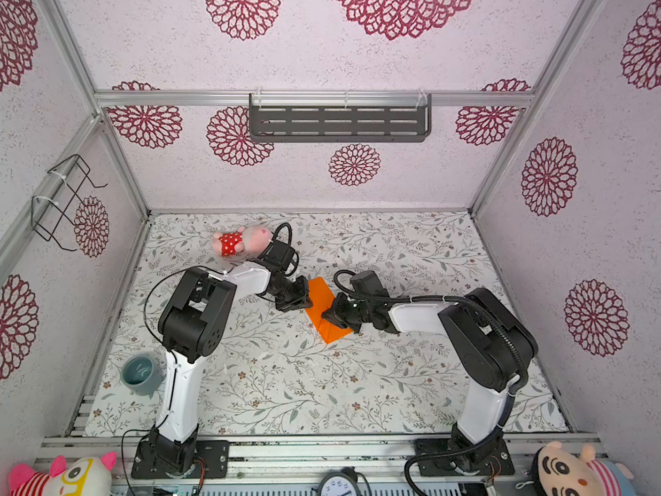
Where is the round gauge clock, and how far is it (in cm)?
(345, 482), 70.3 cm
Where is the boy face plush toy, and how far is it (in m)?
(558, 470), 0.668 m
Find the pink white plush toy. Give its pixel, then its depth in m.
(89, 476), 0.672 m
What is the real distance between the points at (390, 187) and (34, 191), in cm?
101.8
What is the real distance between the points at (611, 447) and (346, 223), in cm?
84.8
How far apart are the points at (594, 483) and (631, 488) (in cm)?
9.3
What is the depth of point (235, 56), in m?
0.881
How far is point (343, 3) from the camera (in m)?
0.797
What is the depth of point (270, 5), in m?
0.798
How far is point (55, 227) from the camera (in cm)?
75.7
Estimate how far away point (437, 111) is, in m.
0.973
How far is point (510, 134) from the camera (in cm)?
104.3
